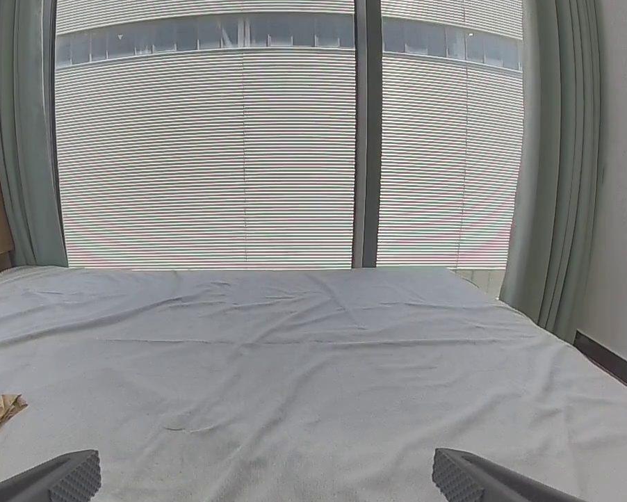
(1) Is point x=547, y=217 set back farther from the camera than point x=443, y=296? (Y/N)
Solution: Y.
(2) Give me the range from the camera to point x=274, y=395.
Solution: 60.0 centimetres, roughly.
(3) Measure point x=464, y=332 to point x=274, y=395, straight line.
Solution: About 54.0 centimetres.
